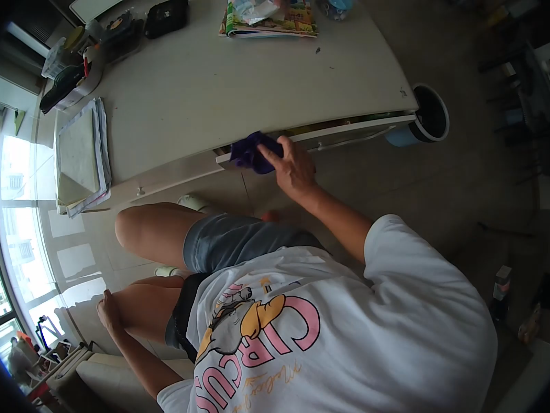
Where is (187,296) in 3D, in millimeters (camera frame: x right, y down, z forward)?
(-169, 174, 357)

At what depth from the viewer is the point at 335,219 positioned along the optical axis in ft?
1.285

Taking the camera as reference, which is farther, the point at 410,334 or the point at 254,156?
the point at 254,156

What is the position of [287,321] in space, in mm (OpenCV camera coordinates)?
(12, 115, 190)

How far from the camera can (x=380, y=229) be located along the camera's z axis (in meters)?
0.305

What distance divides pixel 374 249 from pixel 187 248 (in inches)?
13.23

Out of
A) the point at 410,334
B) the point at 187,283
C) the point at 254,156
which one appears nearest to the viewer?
the point at 410,334

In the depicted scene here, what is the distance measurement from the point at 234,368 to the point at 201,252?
9.12 inches

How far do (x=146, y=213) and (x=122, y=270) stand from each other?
0.685 metres

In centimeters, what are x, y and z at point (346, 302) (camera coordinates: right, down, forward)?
(6.6, 9.0, 17.6)

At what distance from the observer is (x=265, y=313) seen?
8.07 inches

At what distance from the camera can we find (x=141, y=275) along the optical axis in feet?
2.640

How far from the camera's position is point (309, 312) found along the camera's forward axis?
18.9cm

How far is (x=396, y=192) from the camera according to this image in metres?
0.910

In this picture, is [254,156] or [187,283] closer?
[187,283]

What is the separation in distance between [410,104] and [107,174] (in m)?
0.838

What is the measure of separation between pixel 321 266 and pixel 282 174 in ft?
0.626

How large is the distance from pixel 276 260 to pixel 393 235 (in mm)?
200

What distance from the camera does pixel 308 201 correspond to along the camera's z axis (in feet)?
1.358

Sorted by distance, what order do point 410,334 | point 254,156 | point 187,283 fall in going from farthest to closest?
point 254,156 > point 187,283 > point 410,334

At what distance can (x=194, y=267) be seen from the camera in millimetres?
392

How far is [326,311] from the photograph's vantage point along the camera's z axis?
0.599 feet
